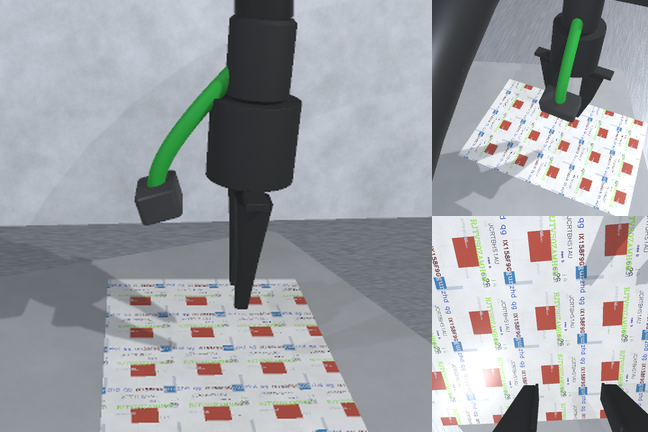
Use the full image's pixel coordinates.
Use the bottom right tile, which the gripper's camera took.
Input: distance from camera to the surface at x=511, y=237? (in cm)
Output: 13.4 cm
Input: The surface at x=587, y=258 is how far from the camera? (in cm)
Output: 13.5 cm
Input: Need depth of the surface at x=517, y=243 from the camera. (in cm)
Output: 13.5 cm
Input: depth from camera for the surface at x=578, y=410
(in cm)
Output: 18.5 cm
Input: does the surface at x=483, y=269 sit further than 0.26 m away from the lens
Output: no
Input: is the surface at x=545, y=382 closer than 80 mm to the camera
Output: no
